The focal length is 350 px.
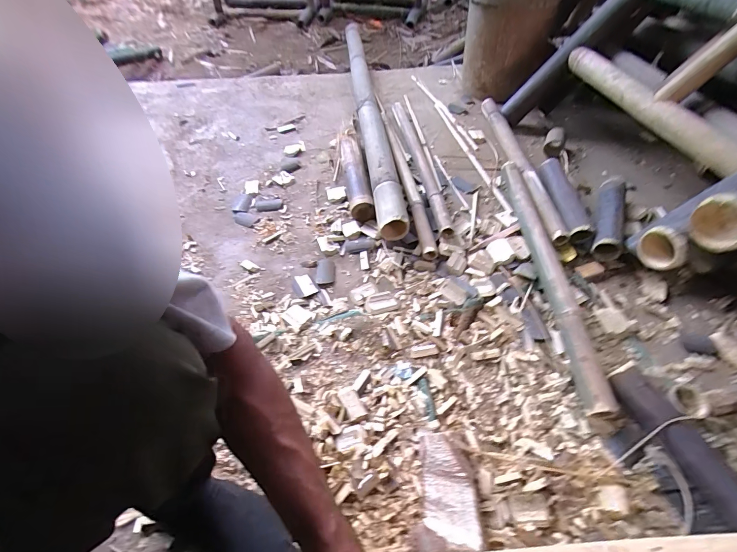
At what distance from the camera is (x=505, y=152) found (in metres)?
0.997

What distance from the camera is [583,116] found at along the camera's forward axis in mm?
1145

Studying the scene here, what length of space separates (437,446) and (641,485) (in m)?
0.299

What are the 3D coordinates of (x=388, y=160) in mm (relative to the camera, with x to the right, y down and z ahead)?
(50, -290, 868)

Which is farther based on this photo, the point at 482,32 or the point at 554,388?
the point at 482,32

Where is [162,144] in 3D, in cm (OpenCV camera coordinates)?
(-66.2, -42.1, 111.6)

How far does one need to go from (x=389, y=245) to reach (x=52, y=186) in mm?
619

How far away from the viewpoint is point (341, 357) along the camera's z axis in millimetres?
640

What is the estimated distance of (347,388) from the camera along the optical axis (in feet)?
1.981

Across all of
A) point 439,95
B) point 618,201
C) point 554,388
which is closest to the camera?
point 554,388

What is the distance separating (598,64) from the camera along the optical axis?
88.8 centimetres

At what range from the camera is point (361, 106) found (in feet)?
3.647

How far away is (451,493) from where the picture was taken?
0.464 metres

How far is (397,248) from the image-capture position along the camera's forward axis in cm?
79.9

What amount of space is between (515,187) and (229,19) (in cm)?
234.8

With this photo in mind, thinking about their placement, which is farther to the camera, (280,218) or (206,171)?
(206,171)

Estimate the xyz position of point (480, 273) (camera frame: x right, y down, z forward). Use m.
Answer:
(0.238, -0.005, 0.741)

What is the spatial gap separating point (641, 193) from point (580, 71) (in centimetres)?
37.4

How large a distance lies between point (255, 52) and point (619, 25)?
6.049ft

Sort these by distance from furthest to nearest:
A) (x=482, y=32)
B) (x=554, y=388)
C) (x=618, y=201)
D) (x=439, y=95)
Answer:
(x=439, y=95) → (x=482, y=32) → (x=618, y=201) → (x=554, y=388)

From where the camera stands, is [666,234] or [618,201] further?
[618,201]

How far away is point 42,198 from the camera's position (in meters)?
0.571

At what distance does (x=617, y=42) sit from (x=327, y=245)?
99.5 centimetres
